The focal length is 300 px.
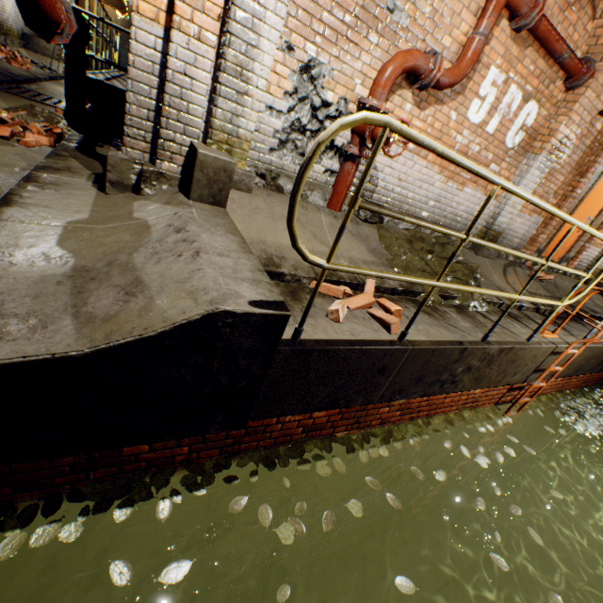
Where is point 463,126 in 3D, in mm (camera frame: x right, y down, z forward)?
(2257, -2441, 4211)

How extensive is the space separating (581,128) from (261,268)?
6.04 meters

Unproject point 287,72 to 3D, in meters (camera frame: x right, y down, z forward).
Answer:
(-0.14, -2.31, 3.03)

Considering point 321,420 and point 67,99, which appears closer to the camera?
point 321,420

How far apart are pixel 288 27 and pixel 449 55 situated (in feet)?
6.73

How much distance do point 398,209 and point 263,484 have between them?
403cm

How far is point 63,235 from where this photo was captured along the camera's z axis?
2.14m

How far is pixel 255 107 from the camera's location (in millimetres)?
2932

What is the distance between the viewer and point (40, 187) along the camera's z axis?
107 inches

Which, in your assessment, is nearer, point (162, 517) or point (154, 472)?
point (162, 517)

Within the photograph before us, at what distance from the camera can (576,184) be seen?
19.2 feet

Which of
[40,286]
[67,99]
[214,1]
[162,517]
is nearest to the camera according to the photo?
[40,286]

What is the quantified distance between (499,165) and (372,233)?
269 centimetres

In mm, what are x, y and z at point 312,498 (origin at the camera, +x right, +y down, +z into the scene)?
(134, 2436, 3721)

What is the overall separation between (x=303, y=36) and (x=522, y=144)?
4.02 meters

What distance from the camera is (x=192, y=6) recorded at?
2.43 m

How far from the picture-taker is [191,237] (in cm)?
211

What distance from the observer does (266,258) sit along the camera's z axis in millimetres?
2660

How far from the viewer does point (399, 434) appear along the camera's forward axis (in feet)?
10.8

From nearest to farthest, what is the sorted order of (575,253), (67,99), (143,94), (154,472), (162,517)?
(162,517), (154,472), (143,94), (67,99), (575,253)

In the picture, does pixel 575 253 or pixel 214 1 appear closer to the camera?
pixel 214 1

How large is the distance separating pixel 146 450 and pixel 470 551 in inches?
295

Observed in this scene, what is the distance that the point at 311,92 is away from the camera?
322 cm
